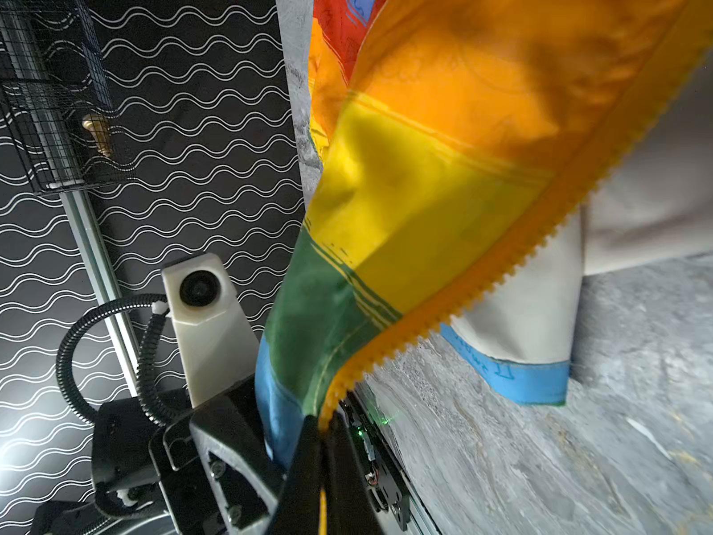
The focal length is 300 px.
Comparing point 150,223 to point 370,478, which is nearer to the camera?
point 370,478

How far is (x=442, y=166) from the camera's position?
0.113 metres

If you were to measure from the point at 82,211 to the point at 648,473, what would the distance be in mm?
679

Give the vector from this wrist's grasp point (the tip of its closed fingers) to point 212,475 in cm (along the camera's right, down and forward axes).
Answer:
(-5.6, 4.4, 4.2)

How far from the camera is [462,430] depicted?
24.6 cm

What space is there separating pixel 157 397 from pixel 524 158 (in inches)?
8.43

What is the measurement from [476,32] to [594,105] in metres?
0.046

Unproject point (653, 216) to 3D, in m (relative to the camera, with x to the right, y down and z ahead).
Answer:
(0.096, -0.016, 0.110)

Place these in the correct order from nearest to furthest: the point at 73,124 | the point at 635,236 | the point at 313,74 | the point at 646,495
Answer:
the point at 635,236, the point at 646,495, the point at 313,74, the point at 73,124

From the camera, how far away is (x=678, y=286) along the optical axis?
111 mm

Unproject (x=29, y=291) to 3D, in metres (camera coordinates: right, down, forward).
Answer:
(-0.573, 0.040, 0.461)

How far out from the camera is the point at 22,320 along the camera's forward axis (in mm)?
467

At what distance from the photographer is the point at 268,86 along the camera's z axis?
1.808 ft

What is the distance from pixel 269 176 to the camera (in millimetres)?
591

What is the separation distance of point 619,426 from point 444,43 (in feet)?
0.531

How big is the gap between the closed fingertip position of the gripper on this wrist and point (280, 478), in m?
0.032

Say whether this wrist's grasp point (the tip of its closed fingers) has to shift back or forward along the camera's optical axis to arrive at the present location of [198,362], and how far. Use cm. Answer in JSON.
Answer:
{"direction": "forward", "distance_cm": 6.6}

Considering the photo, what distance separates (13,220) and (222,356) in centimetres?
57.1

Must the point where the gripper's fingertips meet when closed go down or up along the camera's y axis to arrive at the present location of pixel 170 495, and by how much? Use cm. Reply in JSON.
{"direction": "down", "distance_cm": 6.2}

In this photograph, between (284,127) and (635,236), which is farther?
(284,127)

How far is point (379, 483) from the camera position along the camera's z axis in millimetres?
432

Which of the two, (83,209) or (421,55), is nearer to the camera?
(421,55)

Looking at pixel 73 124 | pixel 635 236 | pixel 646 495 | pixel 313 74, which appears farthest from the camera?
pixel 73 124

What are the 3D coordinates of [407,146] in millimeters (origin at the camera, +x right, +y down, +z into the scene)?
(19, -45, 121)

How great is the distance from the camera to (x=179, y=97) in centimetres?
49.6

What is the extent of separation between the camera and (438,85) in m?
0.118

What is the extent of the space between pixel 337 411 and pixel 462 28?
0.134 metres
